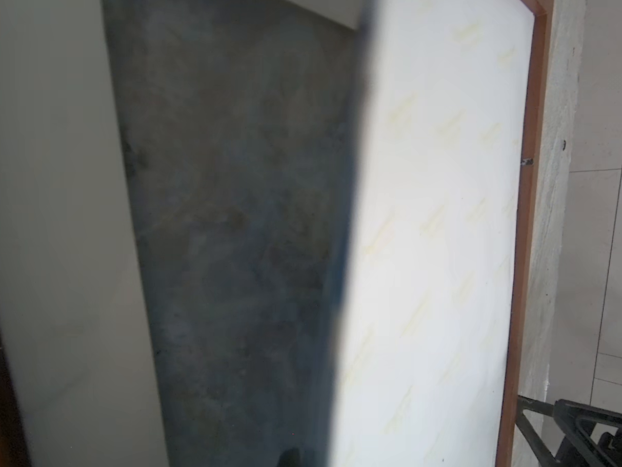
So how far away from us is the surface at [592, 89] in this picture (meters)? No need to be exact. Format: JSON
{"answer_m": 0.47}

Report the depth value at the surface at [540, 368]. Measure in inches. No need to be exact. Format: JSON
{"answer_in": 18}

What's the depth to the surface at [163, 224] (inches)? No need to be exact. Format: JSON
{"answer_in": 3}

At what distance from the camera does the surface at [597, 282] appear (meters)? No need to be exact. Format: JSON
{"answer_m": 0.48}

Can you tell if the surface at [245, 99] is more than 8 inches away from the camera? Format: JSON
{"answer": false}

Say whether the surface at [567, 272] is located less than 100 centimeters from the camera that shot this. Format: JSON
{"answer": true}

